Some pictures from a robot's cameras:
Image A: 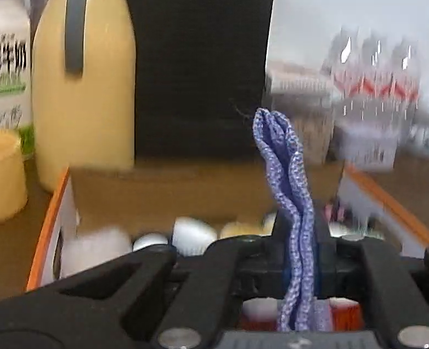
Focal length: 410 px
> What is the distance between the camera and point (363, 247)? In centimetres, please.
9.7 centimeters
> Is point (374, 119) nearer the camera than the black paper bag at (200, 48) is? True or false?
false
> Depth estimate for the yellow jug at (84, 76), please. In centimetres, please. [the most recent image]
44.5 centimeters
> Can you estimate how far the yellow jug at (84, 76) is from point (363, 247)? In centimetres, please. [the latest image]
41.5 centimeters
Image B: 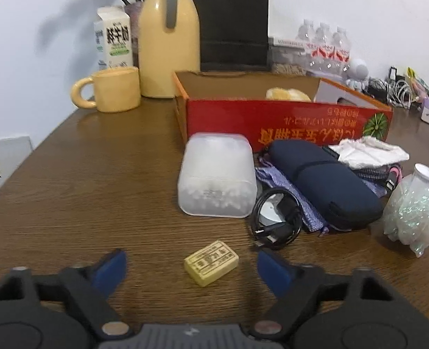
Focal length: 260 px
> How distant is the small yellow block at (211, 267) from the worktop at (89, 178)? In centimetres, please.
18.3 centimeters
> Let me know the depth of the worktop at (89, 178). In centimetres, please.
26.7 centimeters
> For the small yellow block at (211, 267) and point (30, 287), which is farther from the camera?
the small yellow block at (211, 267)
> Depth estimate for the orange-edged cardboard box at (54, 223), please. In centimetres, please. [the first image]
33.1 centimeters
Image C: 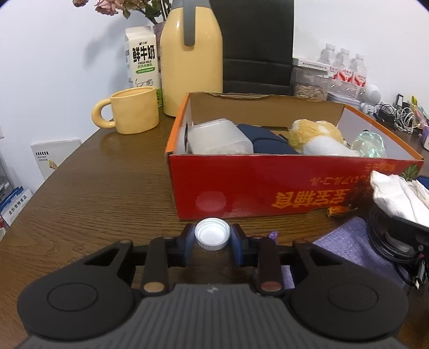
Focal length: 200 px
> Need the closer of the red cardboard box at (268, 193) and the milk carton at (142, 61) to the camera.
the red cardboard box
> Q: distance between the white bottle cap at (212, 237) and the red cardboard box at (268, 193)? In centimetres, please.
5.9 centimeters
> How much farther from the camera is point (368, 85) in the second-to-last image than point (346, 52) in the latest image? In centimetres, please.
32.8 centimeters
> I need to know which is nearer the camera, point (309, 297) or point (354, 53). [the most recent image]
point (309, 297)
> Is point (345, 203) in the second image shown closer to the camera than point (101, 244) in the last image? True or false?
false
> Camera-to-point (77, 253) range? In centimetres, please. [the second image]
17.5 centimeters
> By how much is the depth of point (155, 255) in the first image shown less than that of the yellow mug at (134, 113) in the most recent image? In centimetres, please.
23.7 centimeters
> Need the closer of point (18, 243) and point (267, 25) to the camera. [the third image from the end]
point (18, 243)
